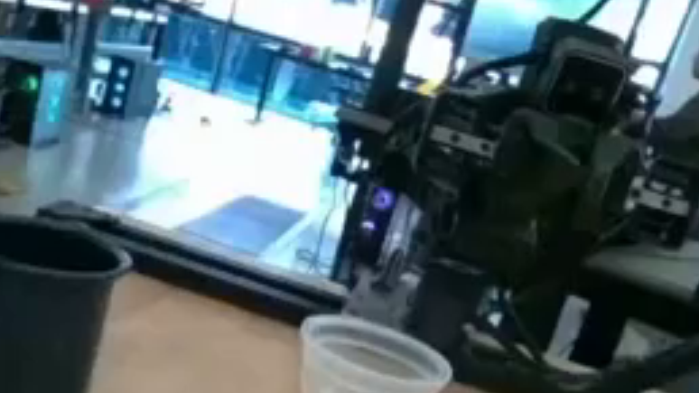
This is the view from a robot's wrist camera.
Taking depth into account, what's the distance between the spot at pixel (33,242) and the spot at pixel (231,82)? Report lengths in metres. Roughly is fine.
Answer:
The distance is about 4.6 m.
What distance separates the spot at pixel (245,145) from the camera? Report lengths in metres. Roughly is fine.
Answer:
Roughly 5.2 m.
Tell me how far into the scene the spot at pixel (575,163) sits, measured from the camera. Report lengths in metres. Roughly is fine.
Answer:
Approximately 0.6 m.
Please compute the straight-line distance between the spot at pixel (575,163) and the spot at pixel (204,101). Report lengths in metres. Roughly is fine.
Answer:
Somewhere around 4.7 m.
How far is it from the spot at pixel (321,1) over to the spot at pixel (245,145)? Report lengths in metres. Roughly is fine.
Answer:
They're about 0.9 m apart.
